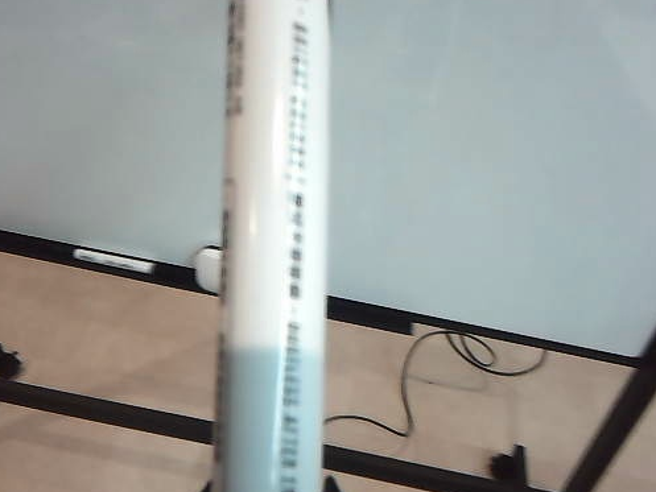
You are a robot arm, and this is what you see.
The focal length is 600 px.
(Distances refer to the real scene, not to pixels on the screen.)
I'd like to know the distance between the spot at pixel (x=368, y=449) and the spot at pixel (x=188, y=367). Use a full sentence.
The distance from the spot at pixel (x=368, y=449) to the spot at pixel (x=188, y=367) is 0.50 m.

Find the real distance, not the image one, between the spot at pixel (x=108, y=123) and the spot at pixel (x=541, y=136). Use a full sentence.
Measured in 3D, the distance from the spot at pixel (x=108, y=123) to the spot at pixel (x=541, y=136) is 0.47 m.

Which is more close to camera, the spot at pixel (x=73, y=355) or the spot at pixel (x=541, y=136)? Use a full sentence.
Between the spot at pixel (x=73, y=355) and the spot at pixel (x=541, y=136), the lens is nearest to the spot at pixel (x=541, y=136).

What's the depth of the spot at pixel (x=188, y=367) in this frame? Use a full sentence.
Looking through the camera, the spot at pixel (x=188, y=367) is about 1.53 m away.

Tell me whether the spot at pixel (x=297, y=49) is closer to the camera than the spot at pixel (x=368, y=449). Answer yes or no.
Yes.

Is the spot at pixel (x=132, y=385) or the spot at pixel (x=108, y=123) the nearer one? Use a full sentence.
Between the spot at pixel (x=132, y=385) and the spot at pixel (x=108, y=123), the lens is nearest to the spot at pixel (x=108, y=123).

